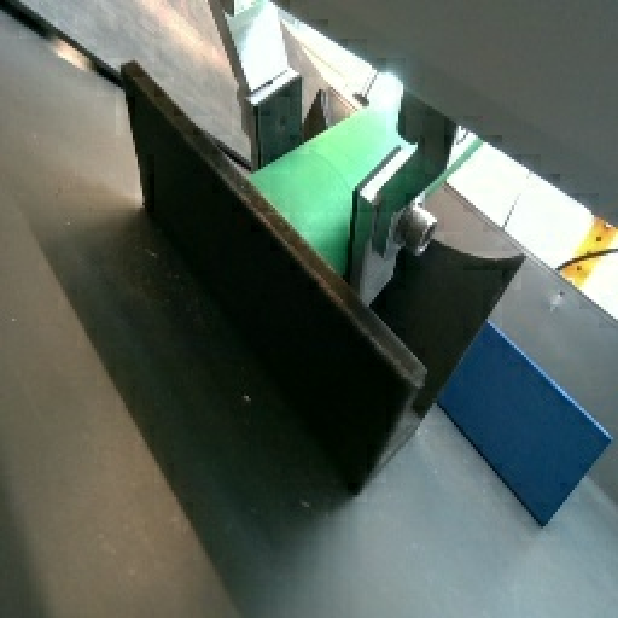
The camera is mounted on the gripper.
> Less than 4 inches between the lens and the surface at (488, 286)? Format: JSON
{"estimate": false}
> In this picture, how far from the camera is the surface at (206, 167) (inches)? Format: JSON
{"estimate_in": 4.1}
> I want to know how far the surface at (232, 22) is from the camera. Answer in inches. Format: JSON
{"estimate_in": 4.5}
> Say the depth of the surface at (49, 305). Answer in inches. Format: JSON
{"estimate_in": 3.3}
